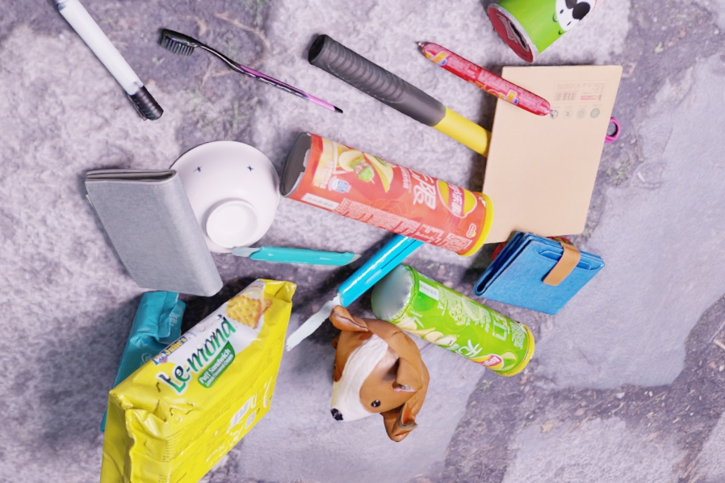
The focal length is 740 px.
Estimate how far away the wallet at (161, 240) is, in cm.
68.9
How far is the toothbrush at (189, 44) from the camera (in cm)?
69.2
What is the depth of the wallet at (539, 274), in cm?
87.8
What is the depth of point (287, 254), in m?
0.76
